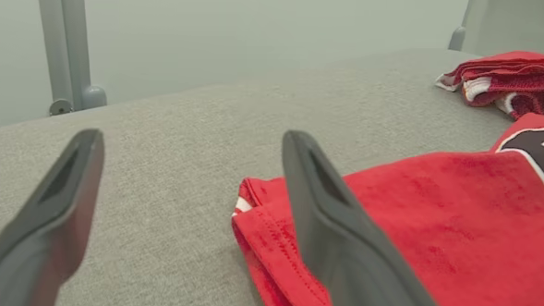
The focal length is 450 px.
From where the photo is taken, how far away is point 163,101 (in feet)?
1.375

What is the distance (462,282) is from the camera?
0.239 metres

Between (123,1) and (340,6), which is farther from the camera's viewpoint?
(340,6)

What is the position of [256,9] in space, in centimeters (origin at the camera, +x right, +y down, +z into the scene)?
(-2.9, -26.7, 83.2)

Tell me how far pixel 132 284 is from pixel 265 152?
154 mm

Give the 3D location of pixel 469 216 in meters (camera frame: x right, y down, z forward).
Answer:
(0.099, 0.032, 0.257)

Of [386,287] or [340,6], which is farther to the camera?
[340,6]

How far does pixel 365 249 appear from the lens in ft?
0.278

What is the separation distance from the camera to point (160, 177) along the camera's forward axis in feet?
0.996

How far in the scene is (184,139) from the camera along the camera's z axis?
0.354m

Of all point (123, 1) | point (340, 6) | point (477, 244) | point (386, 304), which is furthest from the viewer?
point (340, 6)

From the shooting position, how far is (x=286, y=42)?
914mm

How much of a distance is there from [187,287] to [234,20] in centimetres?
66.2

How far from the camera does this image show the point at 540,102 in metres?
0.438

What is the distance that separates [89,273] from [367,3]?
2.981ft

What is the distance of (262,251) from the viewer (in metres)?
0.228

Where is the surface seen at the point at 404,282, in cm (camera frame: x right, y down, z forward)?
(2.1, 2.1, 7.9)

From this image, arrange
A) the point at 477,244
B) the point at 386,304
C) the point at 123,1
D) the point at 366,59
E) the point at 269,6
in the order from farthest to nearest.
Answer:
the point at 269,6
the point at 123,1
the point at 366,59
the point at 477,244
the point at 386,304

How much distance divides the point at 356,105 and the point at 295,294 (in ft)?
0.852

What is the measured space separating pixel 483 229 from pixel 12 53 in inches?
24.31

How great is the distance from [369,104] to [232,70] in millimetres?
462

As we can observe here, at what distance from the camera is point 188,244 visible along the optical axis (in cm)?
25.4

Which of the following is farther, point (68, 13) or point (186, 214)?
point (68, 13)
